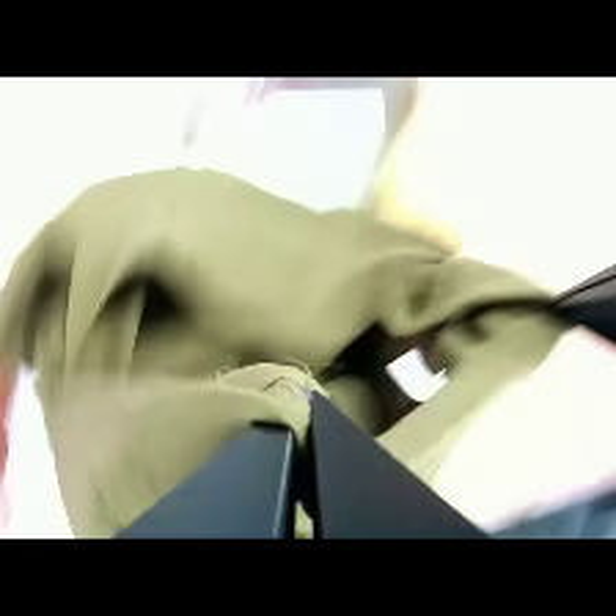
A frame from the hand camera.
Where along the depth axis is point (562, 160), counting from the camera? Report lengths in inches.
Its depth is about 22.8 inches.

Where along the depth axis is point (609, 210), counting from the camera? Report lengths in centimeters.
Its depth is about 58.7 centimeters.

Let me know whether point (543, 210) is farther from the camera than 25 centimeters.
yep

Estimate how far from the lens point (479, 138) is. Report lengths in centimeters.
Its depth is about 55.5 centimeters.

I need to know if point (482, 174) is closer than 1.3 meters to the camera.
yep

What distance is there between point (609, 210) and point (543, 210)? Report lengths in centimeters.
It's about 7.1 centimeters.

